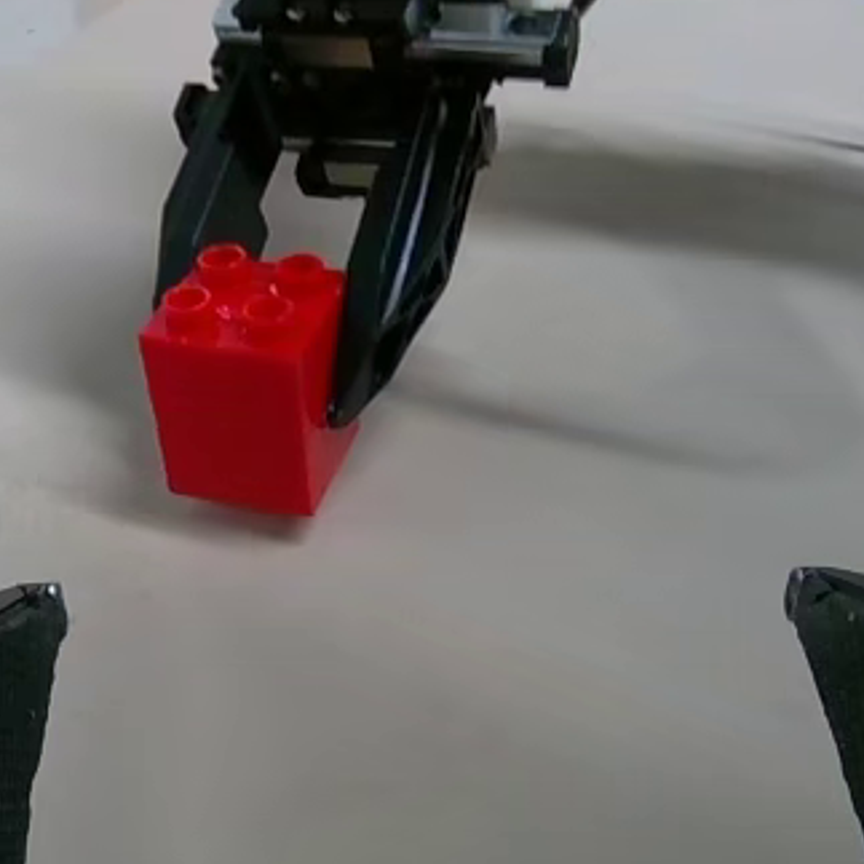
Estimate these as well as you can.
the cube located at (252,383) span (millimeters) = 51
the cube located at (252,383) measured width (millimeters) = 34
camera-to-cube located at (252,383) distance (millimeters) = 189
